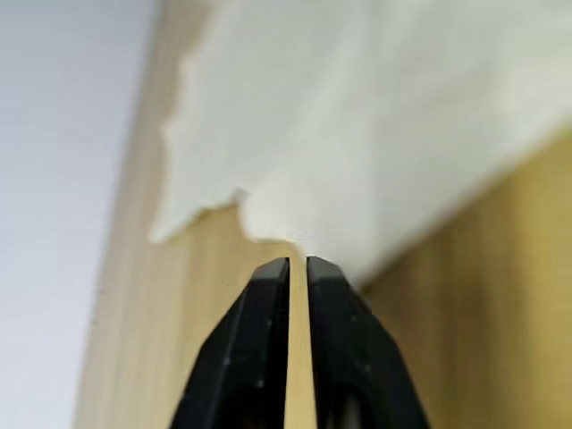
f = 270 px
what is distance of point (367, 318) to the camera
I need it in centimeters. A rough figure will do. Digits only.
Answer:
6
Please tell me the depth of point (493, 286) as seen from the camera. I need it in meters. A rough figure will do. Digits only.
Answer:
0.09
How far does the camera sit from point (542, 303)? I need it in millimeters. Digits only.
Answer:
79
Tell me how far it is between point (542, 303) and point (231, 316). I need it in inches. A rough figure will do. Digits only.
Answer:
4
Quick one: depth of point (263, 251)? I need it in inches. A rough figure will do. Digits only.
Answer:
7
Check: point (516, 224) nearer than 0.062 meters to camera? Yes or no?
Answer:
No.
